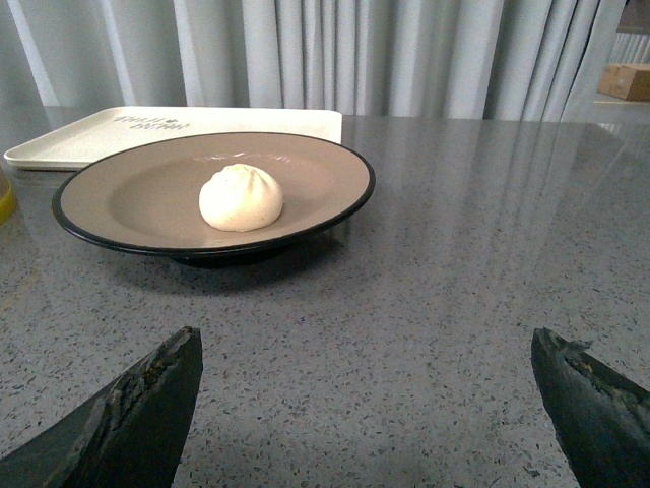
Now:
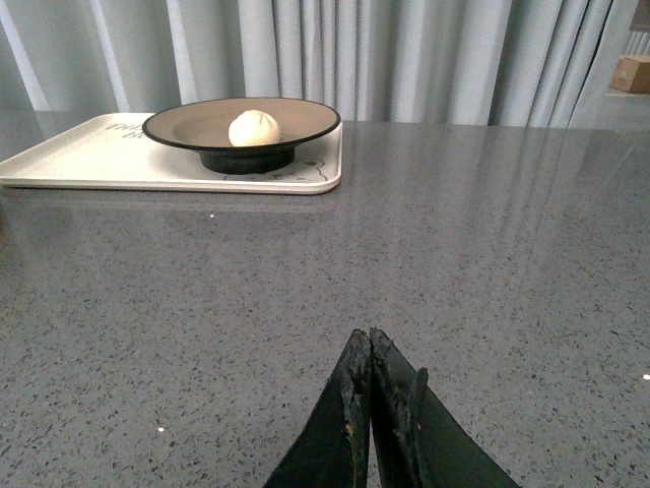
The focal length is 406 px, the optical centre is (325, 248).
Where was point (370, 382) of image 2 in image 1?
on the gripper
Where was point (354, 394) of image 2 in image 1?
on the gripper
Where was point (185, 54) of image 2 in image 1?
[190, 49]
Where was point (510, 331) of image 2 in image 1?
[497, 290]
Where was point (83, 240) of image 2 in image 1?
hidden
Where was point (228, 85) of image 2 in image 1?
[231, 79]
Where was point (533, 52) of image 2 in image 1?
[526, 48]
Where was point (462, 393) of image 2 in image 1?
[451, 338]
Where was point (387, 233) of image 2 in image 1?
[383, 209]
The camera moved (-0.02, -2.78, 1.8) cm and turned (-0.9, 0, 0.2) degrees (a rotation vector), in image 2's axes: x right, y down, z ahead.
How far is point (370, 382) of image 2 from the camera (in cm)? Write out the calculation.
Same point in image 1: it moves with the camera, so can't triangulate
Depth by eye ≈ 8.1 cm
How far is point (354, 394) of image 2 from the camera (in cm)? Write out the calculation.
Same point in image 1: it moves with the camera, so can't triangulate
Depth by eye ≈ 7.4 cm
